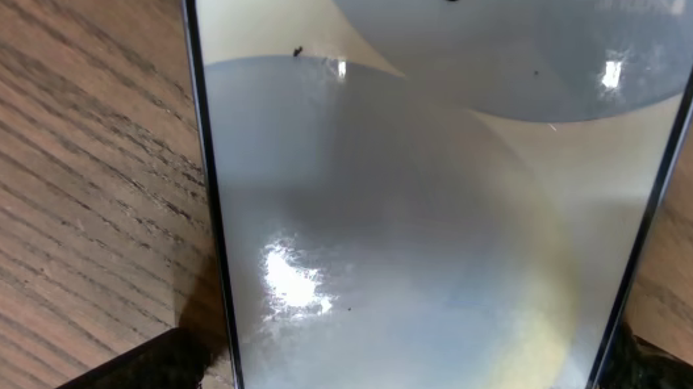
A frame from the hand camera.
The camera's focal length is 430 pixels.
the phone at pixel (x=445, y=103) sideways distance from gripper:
0.7 cm to the right
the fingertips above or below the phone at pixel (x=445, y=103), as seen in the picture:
below
